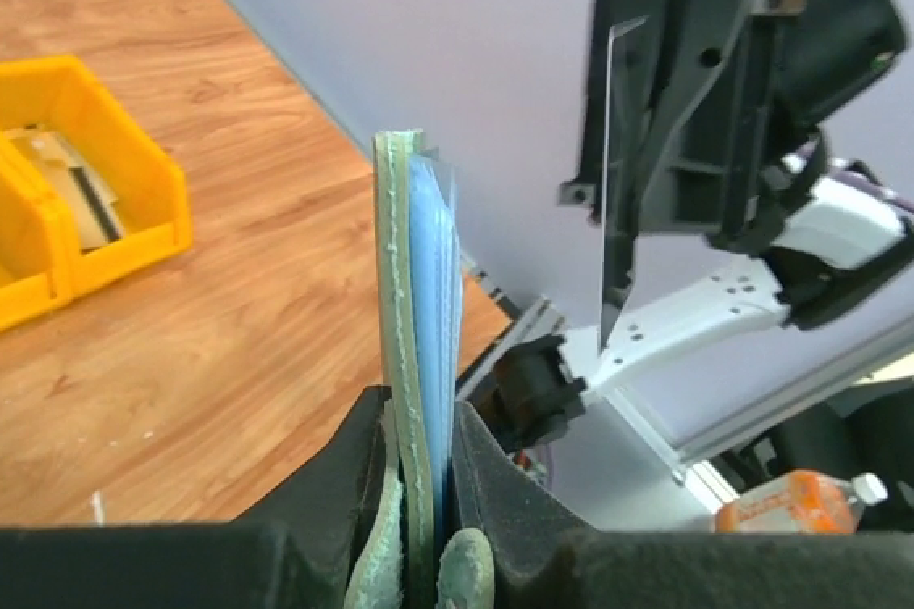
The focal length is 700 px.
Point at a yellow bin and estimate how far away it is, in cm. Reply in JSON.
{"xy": [42, 91], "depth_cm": 57.4}
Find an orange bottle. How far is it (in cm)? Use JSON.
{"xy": [808, 503], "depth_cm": 80.1}
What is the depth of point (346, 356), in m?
0.687
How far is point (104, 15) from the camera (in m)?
0.748
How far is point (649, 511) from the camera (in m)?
0.859
